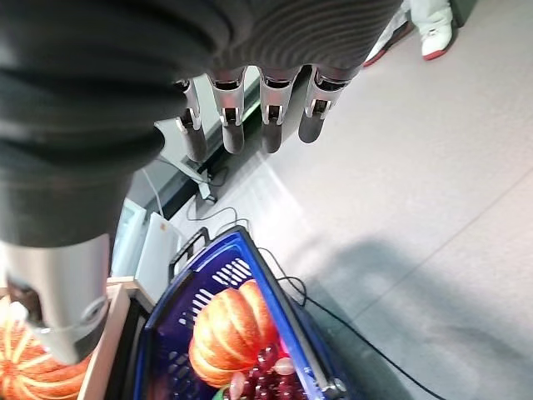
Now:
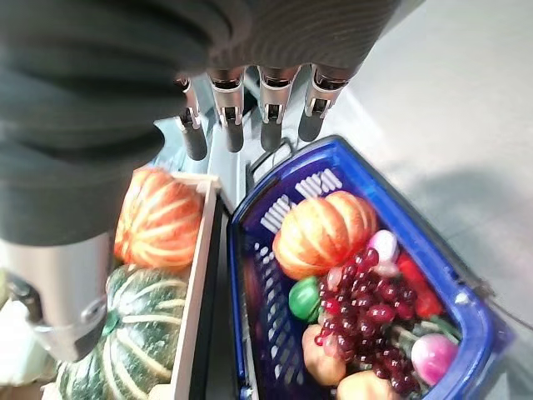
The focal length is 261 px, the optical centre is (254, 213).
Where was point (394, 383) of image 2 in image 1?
out of view
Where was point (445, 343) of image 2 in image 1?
out of view
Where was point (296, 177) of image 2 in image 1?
[207, 270]
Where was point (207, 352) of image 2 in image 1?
out of view
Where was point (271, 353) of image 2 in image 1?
out of view
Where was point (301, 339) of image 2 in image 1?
out of view
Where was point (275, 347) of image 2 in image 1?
out of view
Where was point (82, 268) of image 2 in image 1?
on the gripper
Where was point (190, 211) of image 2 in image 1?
hidden
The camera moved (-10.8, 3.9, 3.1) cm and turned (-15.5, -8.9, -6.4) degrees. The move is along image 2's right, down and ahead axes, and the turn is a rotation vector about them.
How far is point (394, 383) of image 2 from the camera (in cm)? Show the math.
Match in image 1: out of view, so can't triangulate
Estimated depth ≈ 39.1 cm
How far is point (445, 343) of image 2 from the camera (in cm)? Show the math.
Match in image 1: out of view, so can't triangulate
Estimated depth ≈ 38.6 cm
